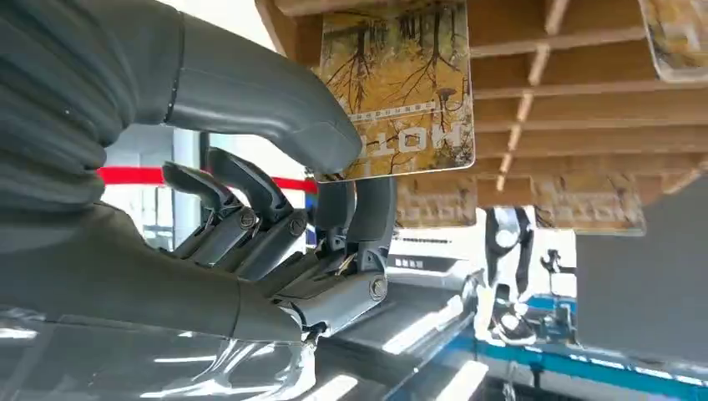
Of the two, the point at (507, 83) and the point at (499, 284), the one nearest the camera is the point at (507, 83).
Between the point at (447, 210) and the point at (568, 114), the one closer to the camera is the point at (568, 114).
Of the point at (589, 288) and the point at (499, 134), the one sitting further away is the point at (589, 288).
Measured point to point, the point at (499, 134) and the point at (447, 210) are 2 inches apart.
The estimated depth of the point at (568, 186) from the camera is 8 inches.
The point at (589, 288) and the point at (507, 83) are 8 inches apart.
